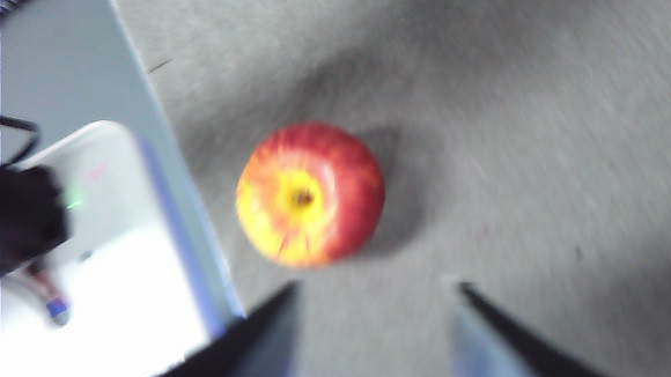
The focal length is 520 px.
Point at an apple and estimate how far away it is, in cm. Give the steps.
Location: (309, 189)
Edge pixels: (243, 227), (376, 160)
Size in pixels = √((376 - 243)² + (227 - 160)²) = 149 px
True size ≈ 7.5 cm
Distance = focal length · true size / size in pixels = 520 · 7.5 / 149 = 26.2 cm
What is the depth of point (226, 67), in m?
0.350
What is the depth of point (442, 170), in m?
0.304
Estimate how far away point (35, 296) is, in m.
0.336
